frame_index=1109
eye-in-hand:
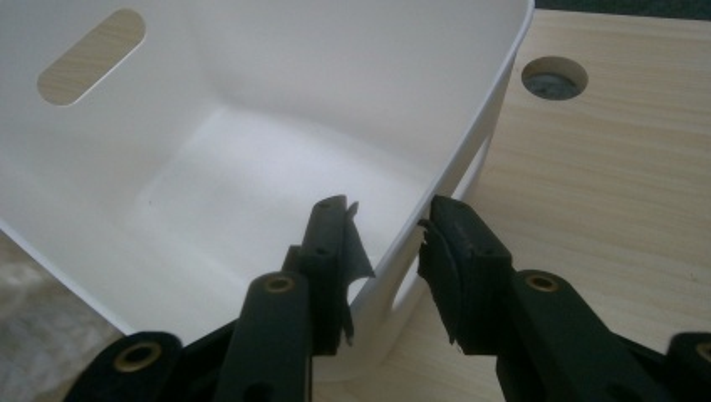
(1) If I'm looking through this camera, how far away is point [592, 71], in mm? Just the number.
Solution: 291
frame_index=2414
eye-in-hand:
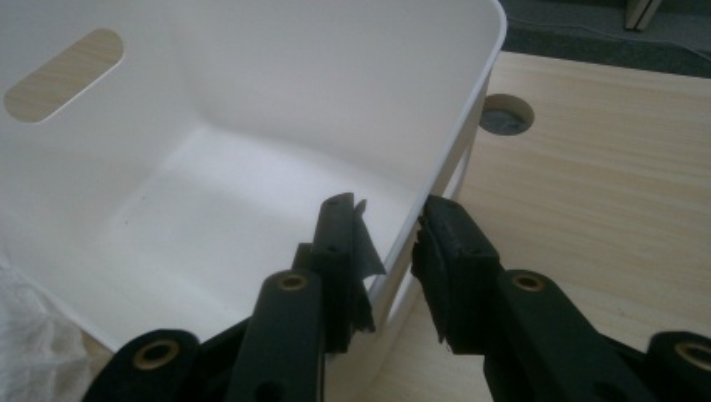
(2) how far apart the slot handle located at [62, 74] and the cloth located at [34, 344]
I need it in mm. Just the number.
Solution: 309
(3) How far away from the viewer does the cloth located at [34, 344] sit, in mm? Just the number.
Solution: 243
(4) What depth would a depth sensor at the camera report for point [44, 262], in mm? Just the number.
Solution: 222
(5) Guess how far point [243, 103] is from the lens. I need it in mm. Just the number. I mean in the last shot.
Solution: 299
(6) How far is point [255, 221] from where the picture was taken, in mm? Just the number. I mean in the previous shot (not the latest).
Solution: 272
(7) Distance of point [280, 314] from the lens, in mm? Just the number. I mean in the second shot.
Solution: 61
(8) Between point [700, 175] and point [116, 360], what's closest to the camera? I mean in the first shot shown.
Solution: point [116, 360]
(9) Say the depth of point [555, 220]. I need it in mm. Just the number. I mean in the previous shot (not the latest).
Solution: 240
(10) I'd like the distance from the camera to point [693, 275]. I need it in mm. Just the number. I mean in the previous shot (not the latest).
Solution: 211
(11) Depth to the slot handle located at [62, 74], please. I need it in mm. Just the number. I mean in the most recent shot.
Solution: 405
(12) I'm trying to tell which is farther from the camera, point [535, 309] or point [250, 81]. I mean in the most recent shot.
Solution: point [250, 81]
